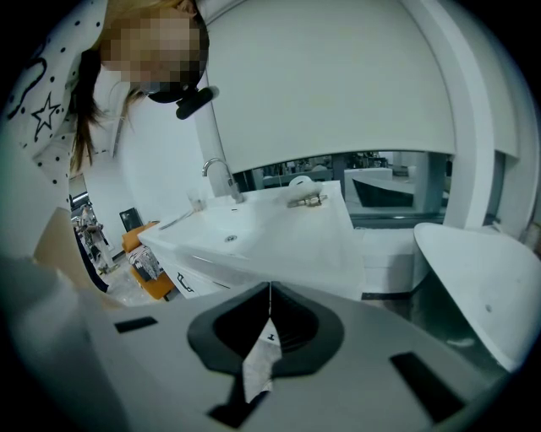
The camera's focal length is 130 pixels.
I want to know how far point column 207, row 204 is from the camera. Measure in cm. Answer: 83.7 cm
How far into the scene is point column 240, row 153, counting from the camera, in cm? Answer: 81.9 cm
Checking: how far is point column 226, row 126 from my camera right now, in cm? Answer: 76.4 cm
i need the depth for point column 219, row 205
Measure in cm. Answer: 76.4 cm
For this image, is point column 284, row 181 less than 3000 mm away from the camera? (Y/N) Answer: Y
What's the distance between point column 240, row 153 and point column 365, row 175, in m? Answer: 1.468 m
